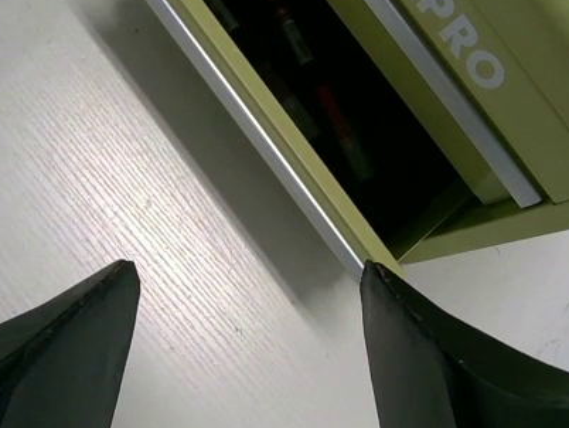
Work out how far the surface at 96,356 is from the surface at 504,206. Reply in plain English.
Straight-line distance, the surface at 96,356 to the surface at 504,206: 23.1 cm.

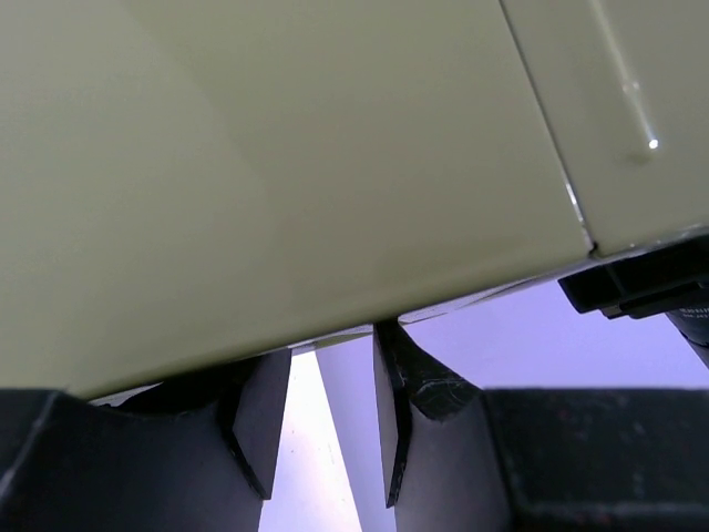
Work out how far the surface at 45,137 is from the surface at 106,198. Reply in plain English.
Straight-line distance, the surface at 45,137 to the surface at 106,198: 1.5 cm.

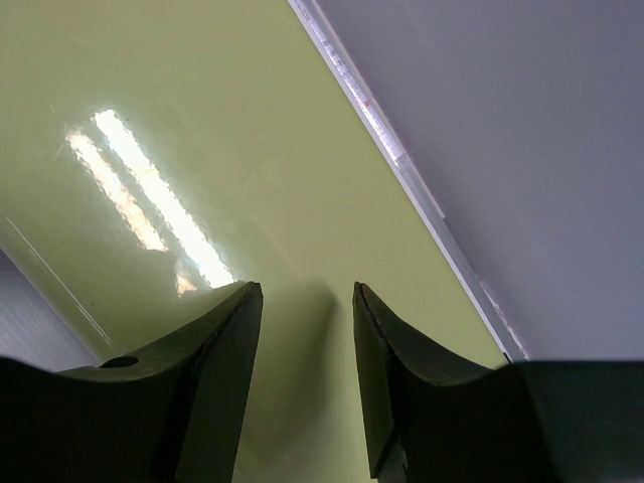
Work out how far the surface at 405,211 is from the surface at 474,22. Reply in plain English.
Straight-line distance, the surface at 405,211 to the surface at 474,22: 22.7 cm.

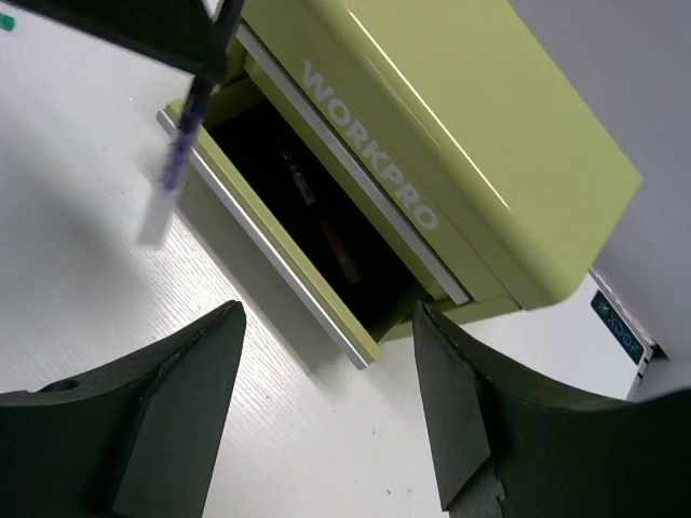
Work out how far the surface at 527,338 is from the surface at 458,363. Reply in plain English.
Straight-line distance, the surface at 527,338 to the surface at 458,363: 44.2 cm.

